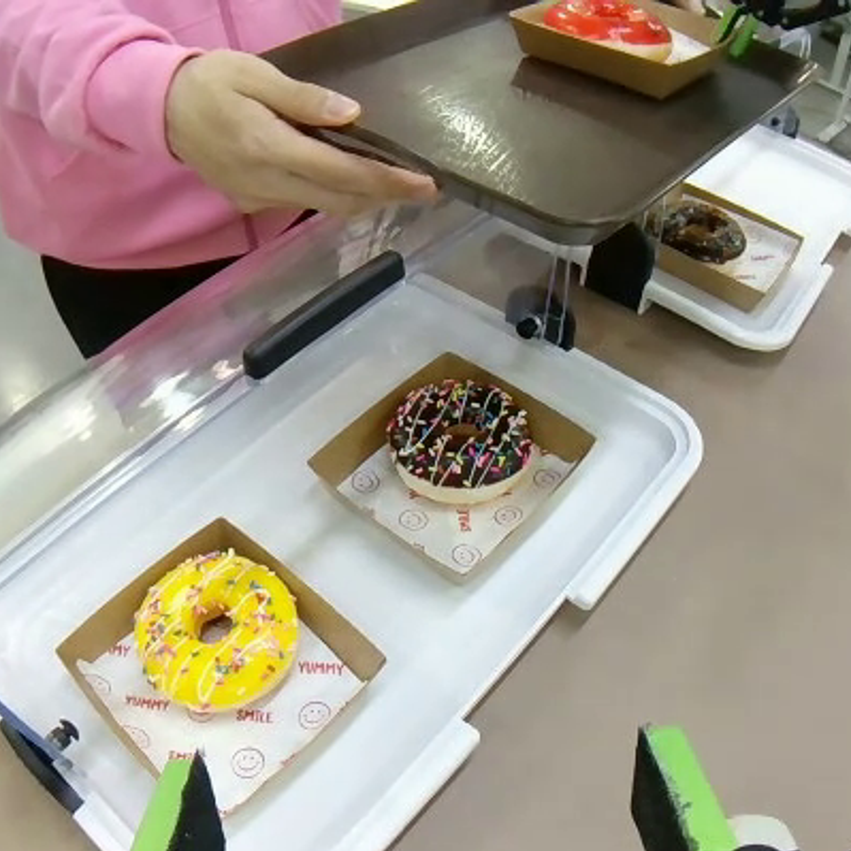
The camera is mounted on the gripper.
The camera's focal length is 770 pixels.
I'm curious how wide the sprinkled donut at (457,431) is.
Roughly 90 mm.
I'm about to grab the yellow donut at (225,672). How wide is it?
Roughly 92 mm.
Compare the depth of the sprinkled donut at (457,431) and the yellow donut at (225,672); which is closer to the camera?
The yellow donut.
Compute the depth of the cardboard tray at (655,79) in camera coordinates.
Roughly 423 mm.
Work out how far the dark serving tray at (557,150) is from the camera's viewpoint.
Roughly 387 mm.
